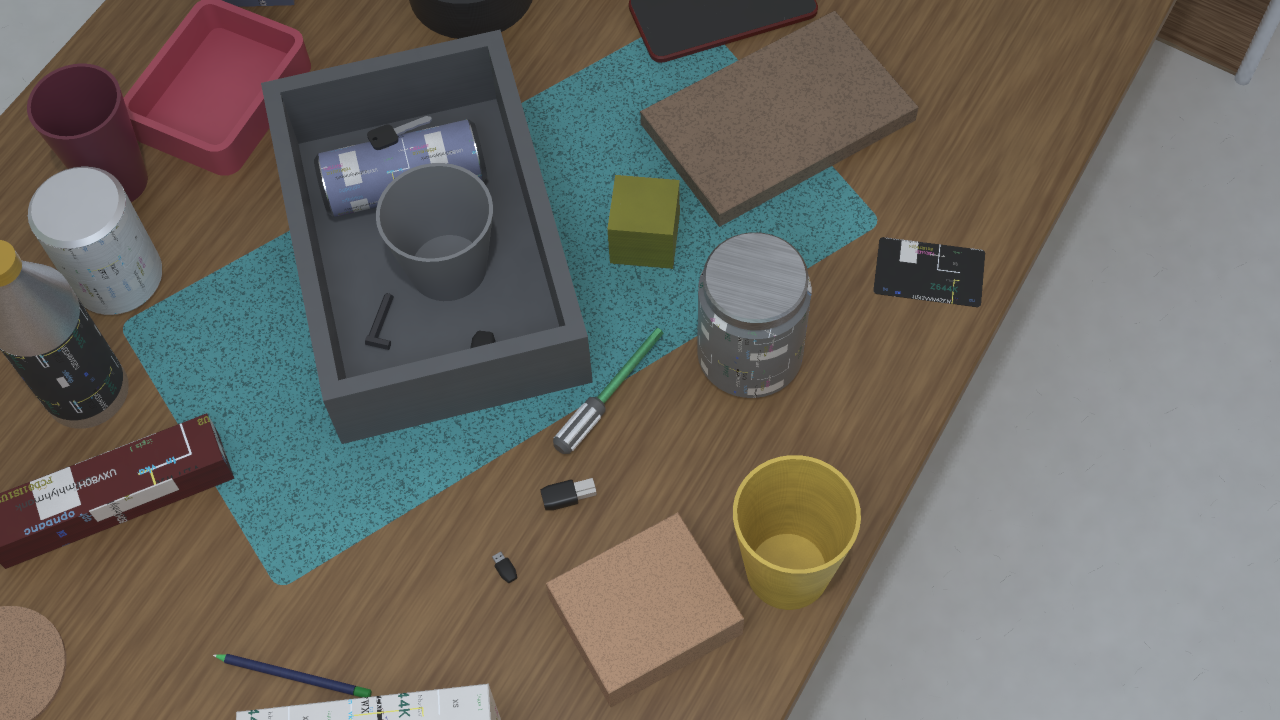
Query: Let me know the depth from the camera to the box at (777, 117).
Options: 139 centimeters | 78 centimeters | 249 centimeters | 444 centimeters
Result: 139 centimeters
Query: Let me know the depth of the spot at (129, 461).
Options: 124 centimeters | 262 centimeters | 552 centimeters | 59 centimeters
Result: 124 centimeters
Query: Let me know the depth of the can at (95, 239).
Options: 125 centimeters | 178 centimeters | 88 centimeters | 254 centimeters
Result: 125 centimeters
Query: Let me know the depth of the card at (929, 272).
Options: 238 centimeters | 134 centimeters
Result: 134 centimeters
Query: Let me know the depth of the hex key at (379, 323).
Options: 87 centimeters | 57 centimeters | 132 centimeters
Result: 132 centimeters
